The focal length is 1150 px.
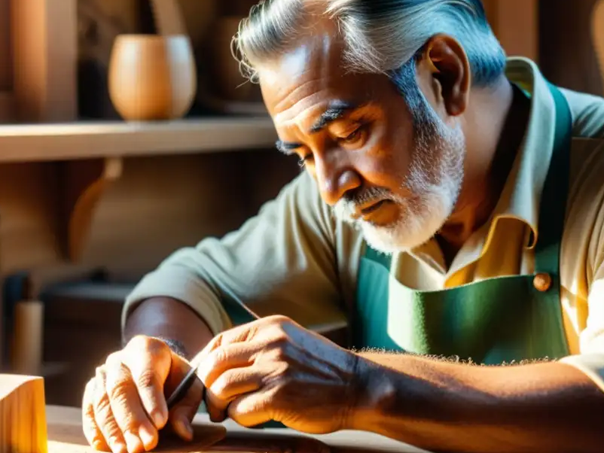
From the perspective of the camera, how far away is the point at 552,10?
122 inches

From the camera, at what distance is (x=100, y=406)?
163cm

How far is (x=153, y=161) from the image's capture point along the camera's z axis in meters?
3.12

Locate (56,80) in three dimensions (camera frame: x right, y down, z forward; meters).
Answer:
(-0.58, -0.34, 2.70)

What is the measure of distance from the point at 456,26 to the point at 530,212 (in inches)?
13.6

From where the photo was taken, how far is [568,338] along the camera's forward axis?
1.96 meters

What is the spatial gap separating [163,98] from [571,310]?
1.22m

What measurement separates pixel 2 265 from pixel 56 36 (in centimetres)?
55

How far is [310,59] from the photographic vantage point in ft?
6.09

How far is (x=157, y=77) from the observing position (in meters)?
2.72

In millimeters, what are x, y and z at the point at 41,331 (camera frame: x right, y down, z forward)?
(-602, 243, 2652)

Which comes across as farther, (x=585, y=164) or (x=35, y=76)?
(x=35, y=76)

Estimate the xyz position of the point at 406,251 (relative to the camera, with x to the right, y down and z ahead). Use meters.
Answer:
(0.20, 0.05, 2.16)

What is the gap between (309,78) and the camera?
1.85m

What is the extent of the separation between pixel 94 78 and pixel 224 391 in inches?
60.2

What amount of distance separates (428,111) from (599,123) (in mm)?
322

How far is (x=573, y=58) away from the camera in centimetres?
307

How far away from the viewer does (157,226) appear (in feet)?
10.3

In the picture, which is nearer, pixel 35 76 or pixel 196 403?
pixel 196 403

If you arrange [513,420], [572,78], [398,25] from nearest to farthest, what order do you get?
[513,420], [398,25], [572,78]

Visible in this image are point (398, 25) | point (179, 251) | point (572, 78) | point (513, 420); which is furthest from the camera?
point (572, 78)

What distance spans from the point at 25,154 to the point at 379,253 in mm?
727

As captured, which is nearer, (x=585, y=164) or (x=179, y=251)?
(x=585, y=164)
